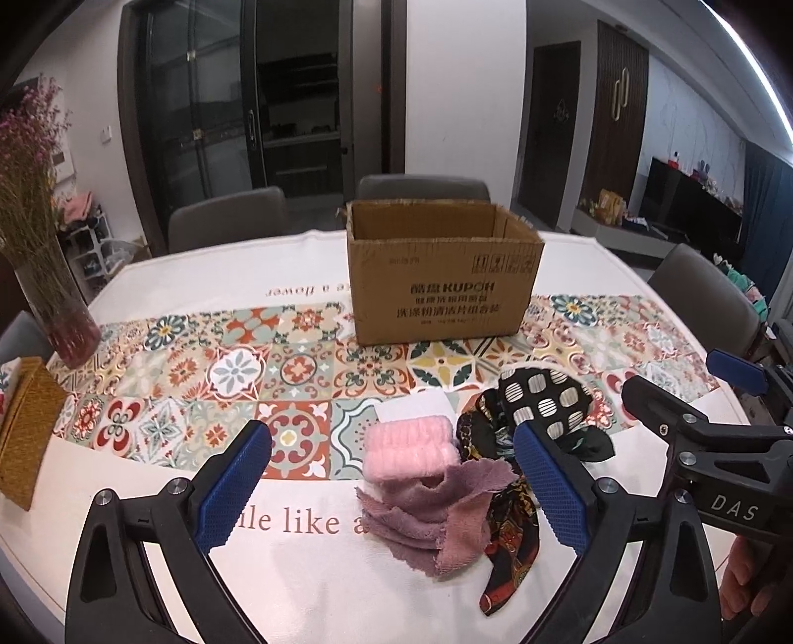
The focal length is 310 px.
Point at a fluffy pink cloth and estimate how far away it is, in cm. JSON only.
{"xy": [414, 448], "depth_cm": 23.3}
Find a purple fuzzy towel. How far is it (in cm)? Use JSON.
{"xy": [436, 528], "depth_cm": 21.0}
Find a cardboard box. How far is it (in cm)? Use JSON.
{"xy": [433, 269], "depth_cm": 33.0}
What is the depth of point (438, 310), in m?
0.371
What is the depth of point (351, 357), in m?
0.392
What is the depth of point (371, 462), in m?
0.235
